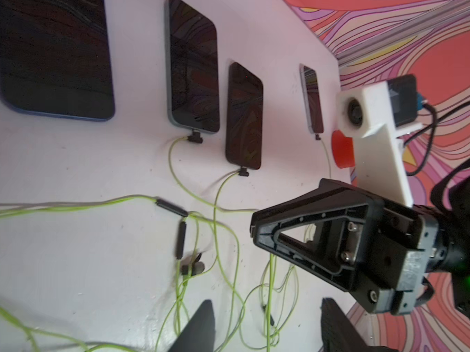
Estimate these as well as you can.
The range from the camera to the black phone located at [242, 141] is fourteen inches.
